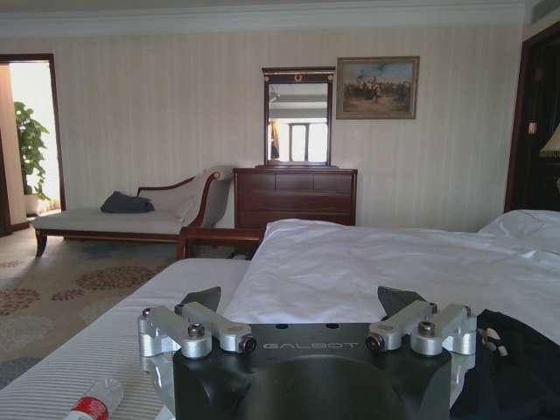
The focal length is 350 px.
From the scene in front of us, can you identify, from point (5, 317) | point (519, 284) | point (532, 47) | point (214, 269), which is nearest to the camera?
point (519, 284)

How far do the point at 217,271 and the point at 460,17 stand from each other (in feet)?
11.254

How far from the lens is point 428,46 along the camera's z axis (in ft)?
11.034

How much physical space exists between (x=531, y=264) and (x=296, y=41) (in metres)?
3.116

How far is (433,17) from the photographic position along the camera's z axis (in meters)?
3.319

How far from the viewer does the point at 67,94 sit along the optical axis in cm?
379.8

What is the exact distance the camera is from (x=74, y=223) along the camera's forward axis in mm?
3229

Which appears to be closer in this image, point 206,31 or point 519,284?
point 519,284

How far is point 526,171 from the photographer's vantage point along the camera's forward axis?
10.726 ft

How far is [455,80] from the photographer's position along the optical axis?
3.383m

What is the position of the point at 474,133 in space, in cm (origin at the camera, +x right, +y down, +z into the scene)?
(193.3, -81.4, 343.4)

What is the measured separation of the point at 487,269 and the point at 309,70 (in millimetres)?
2928

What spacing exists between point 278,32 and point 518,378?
12.119 feet

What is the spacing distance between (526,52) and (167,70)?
351.4 cm

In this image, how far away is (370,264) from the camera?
1.073m

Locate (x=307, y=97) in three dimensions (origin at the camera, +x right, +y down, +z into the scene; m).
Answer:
(0.262, -1.192, 3.508)

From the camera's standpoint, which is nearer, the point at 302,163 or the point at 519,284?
the point at 519,284

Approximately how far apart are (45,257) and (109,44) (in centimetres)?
231.3

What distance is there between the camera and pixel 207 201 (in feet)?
10.144

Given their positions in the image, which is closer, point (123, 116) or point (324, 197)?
point (324, 197)

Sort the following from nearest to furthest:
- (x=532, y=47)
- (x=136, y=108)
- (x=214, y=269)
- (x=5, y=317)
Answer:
(x=214, y=269) < (x=5, y=317) < (x=532, y=47) < (x=136, y=108)

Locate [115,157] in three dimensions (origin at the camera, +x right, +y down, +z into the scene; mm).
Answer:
(-1857, -634, 3840)

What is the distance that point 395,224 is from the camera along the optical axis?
3.645m
